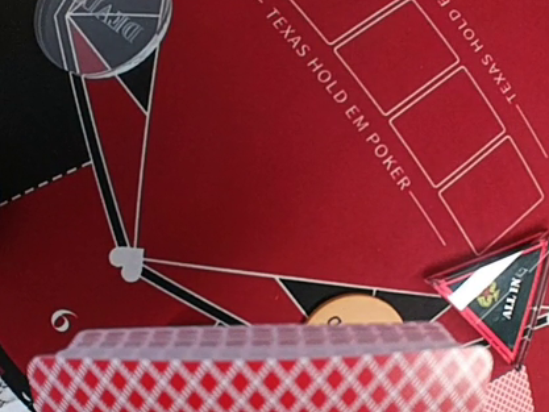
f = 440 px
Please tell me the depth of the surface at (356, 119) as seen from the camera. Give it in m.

0.180 metres

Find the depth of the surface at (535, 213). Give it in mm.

185 millimetres

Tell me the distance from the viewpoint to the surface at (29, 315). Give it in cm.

18.0 centimetres

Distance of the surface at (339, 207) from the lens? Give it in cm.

18.2 centimetres

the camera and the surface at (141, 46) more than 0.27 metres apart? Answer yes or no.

no

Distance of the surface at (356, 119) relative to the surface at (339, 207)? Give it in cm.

3.7 centimetres

